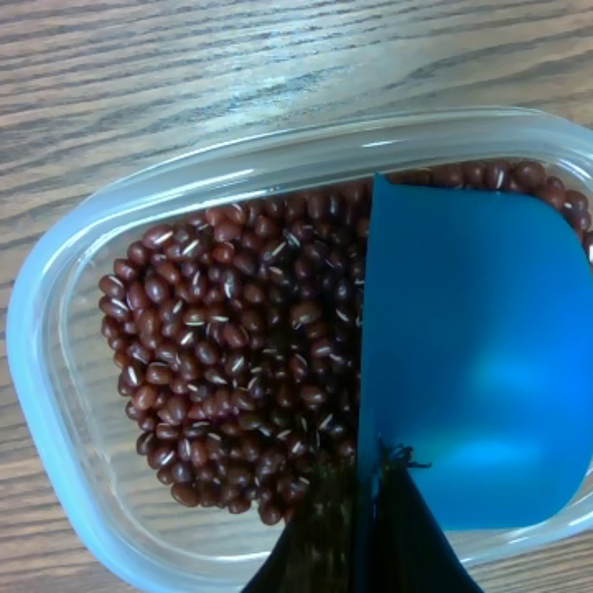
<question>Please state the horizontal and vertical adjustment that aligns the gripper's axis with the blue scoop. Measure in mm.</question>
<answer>Right: 21 mm, up: 21 mm.</answer>
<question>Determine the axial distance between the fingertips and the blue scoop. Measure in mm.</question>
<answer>Around 22 mm.</answer>
